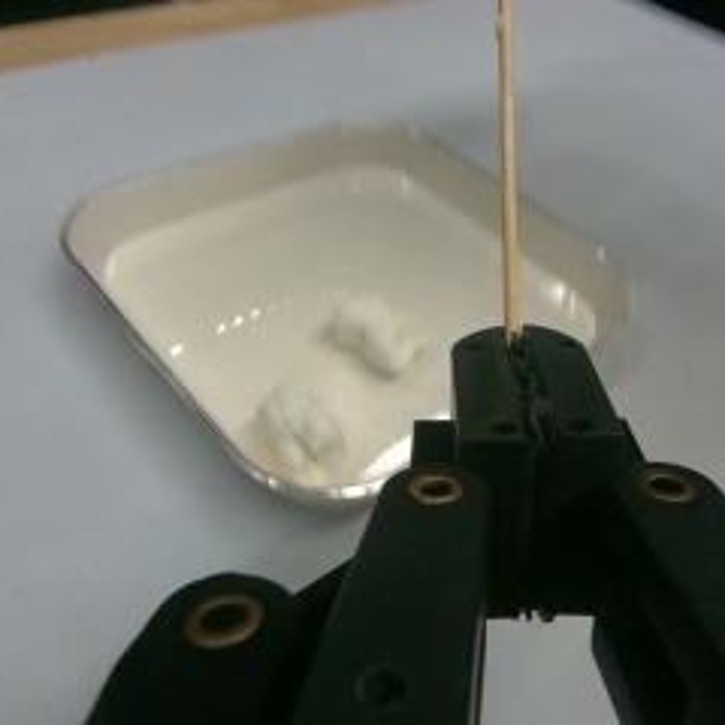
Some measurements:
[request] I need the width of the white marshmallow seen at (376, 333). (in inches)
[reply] 0.7 inches
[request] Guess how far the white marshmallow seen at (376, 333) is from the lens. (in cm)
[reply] 21.0 centimetres
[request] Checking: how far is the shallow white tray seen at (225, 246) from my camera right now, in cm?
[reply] 24.1 centimetres
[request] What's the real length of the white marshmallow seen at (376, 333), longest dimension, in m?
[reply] 0.031 metres
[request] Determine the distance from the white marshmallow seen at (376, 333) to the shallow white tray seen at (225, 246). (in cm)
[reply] 7.4 centimetres
